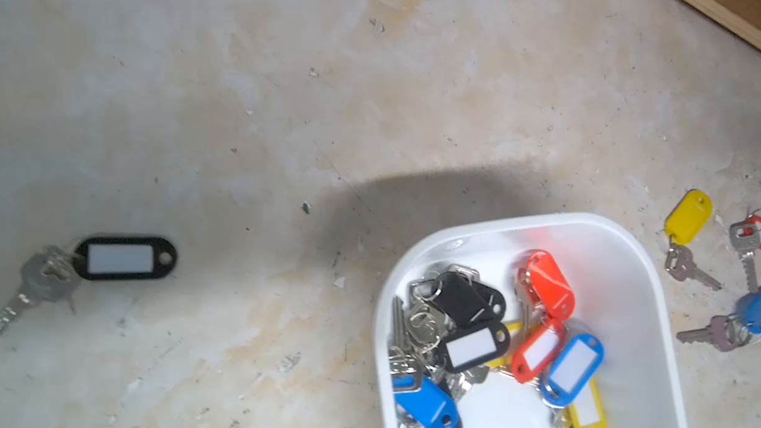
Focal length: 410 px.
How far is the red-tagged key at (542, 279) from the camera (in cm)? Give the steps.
Real size ≈ 4.8 cm
Edges: (528, 258), (568, 317)
Size in pixels = √((568 − 528)² + (317 − 258)²) = 71 px
Depth = focal length × real size ÷ size in pixels = 410 × 4.8 ÷ 71 = 27.7 cm
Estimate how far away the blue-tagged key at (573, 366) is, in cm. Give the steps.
Real size ≈ 4.9 cm
Edges: (547, 403), (595, 337)
Size in pixels = √((595 − 547)² + (403 − 337)²) = 82 px
Depth = focal length × real size ÷ size in pixels = 410 × 4.9 ÷ 82 = 24.5 cm
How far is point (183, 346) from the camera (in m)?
0.226
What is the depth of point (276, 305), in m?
0.239
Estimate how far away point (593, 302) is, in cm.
26.0
